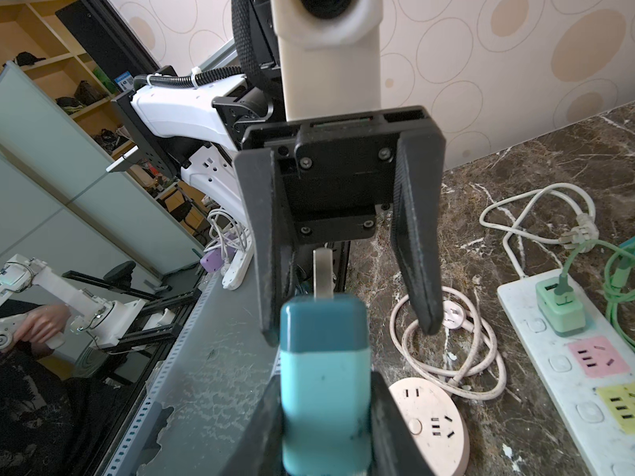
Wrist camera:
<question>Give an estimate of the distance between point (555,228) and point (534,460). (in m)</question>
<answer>0.293 m</answer>
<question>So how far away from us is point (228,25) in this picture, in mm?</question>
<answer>561 mm</answer>
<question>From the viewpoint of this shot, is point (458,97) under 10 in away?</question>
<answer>Nope</answer>
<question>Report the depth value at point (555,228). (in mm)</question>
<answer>387 mm</answer>
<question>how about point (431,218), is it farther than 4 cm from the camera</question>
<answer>Yep</answer>
